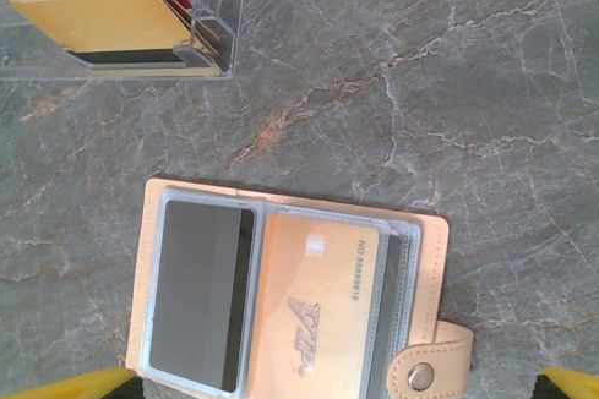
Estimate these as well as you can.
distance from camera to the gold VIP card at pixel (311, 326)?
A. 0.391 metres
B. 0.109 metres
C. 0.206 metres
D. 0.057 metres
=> C.
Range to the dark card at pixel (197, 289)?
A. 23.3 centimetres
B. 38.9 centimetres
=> A.
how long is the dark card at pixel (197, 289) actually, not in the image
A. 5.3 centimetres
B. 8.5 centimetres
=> B.
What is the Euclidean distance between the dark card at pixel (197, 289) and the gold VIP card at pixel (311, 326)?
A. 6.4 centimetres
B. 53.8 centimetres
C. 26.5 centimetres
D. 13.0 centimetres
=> A.
